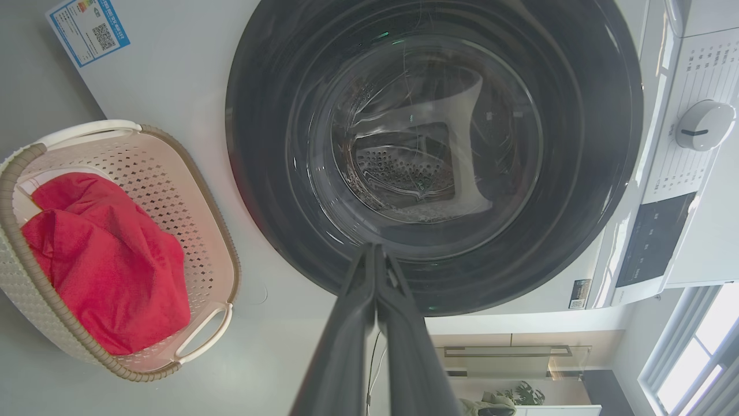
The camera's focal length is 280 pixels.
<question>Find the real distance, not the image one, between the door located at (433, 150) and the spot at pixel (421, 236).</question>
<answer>5.2 inches</answer>
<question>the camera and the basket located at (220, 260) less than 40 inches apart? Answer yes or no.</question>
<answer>yes</answer>
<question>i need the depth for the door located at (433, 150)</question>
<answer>15.1 inches</answer>
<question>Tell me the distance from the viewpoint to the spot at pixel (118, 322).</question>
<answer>12.2 inches</answer>
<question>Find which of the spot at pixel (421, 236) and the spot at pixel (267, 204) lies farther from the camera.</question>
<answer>the spot at pixel (421, 236)</answer>
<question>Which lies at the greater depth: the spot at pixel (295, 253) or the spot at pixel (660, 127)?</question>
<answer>the spot at pixel (295, 253)</answer>
